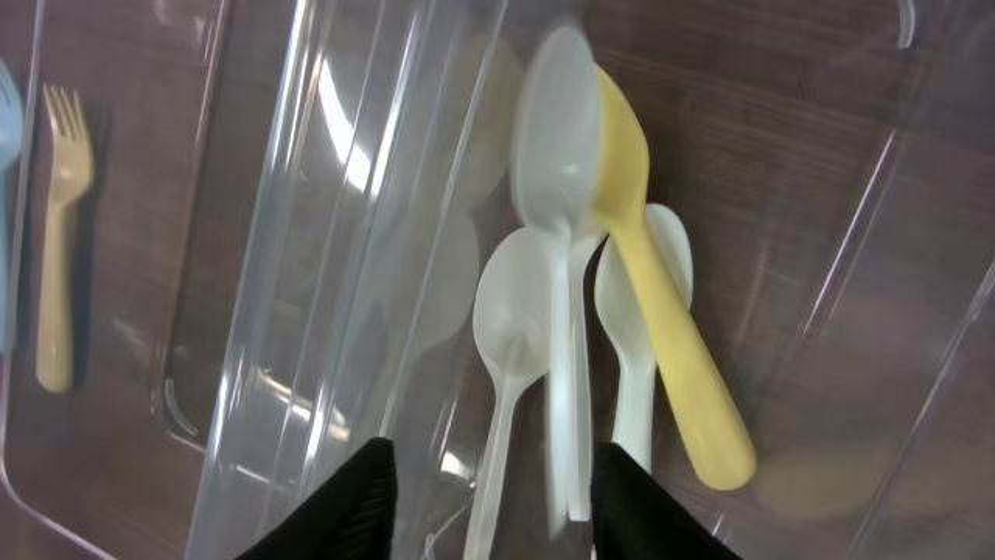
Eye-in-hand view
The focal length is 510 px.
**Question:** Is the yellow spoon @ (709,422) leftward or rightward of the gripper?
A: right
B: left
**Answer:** A

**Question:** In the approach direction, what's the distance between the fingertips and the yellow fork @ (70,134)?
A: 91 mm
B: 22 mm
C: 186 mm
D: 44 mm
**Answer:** C

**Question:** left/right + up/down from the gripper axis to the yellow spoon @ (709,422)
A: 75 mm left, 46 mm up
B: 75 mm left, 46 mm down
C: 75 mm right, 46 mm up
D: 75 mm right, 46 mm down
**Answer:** D

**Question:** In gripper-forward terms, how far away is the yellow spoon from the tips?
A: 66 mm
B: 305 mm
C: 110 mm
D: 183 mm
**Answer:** A

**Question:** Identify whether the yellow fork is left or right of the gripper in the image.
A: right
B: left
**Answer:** B

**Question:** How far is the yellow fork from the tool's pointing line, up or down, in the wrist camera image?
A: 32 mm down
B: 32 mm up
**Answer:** B

